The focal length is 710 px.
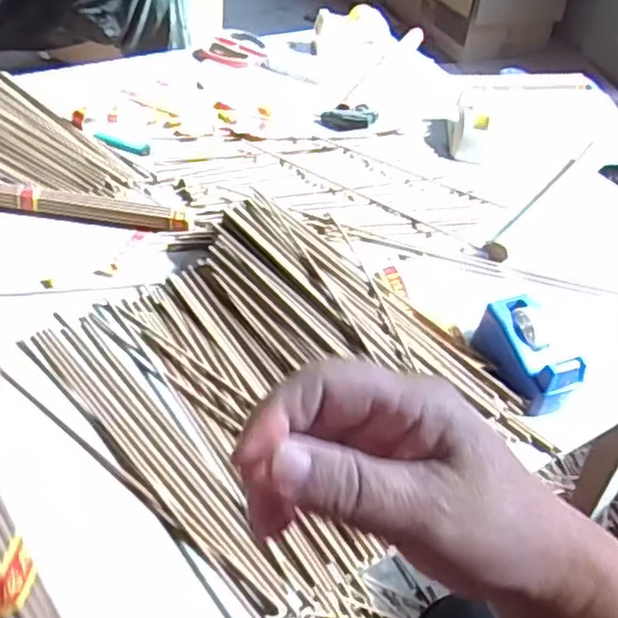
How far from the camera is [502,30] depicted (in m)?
2.007

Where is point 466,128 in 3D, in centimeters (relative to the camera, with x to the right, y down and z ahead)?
(19.7, -22.6, 87.5)

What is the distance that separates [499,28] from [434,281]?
61.12 inches

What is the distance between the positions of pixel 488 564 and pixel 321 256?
455 millimetres

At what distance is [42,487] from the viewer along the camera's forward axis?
1.662ft

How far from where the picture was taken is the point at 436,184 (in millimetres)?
829

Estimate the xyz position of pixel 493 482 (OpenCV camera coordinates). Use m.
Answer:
(0.058, 0.055, 0.225)

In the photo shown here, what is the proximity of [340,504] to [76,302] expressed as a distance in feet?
1.598

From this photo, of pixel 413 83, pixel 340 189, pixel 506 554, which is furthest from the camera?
pixel 413 83

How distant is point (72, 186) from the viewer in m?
0.749

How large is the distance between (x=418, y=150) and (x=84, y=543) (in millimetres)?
608

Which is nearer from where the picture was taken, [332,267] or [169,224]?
[332,267]

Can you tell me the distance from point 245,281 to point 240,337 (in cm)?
5.8

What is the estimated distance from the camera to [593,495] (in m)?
0.930

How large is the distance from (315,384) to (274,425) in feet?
0.060

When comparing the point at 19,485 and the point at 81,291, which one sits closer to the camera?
the point at 19,485

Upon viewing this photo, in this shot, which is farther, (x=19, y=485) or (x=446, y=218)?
(x=446, y=218)

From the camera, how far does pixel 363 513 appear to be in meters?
0.212

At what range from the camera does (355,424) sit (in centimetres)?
23.3

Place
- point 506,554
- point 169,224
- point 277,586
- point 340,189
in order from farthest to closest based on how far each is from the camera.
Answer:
point 340,189
point 169,224
point 277,586
point 506,554

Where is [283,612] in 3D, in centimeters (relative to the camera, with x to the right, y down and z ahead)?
(-1.6, 19.3, 45.6)

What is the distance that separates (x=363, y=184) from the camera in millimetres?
812

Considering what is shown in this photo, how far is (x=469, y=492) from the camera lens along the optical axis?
0.219 meters
